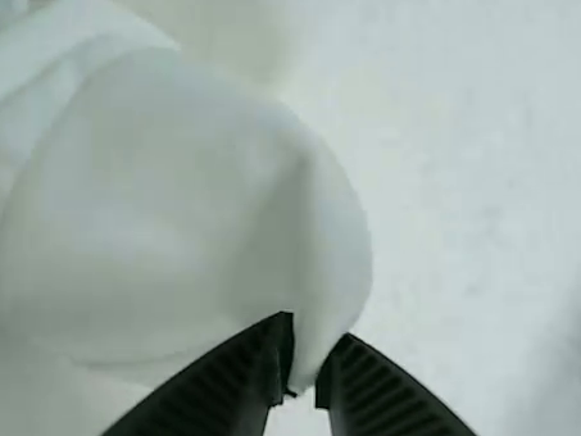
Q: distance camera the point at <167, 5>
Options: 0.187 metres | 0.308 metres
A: 0.187 metres
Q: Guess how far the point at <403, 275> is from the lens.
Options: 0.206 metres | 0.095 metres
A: 0.206 metres
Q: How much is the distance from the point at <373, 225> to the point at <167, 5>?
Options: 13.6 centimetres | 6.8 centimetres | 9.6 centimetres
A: 9.6 centimetres
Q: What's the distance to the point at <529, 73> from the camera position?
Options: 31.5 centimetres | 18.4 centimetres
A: 18.4 centimetres
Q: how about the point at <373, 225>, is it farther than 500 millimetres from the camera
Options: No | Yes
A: No
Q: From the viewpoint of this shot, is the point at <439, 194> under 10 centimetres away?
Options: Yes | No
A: No
